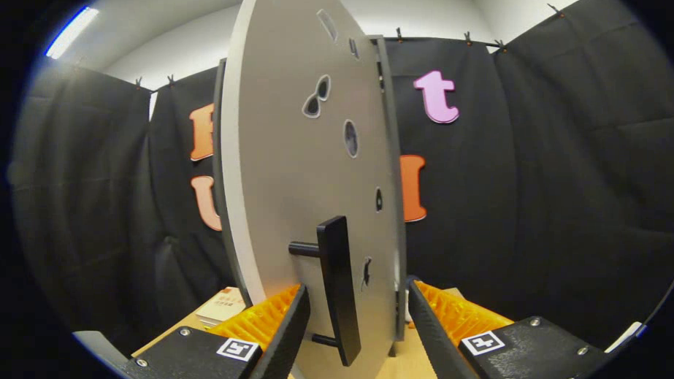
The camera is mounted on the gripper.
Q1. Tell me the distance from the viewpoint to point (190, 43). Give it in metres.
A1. about 1.041 m

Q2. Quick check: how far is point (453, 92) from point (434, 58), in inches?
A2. about 8.8 in

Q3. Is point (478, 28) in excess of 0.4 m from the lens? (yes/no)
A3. yes

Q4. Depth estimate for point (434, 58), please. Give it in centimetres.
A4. about 92.1 cm

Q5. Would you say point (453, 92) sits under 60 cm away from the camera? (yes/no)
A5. no

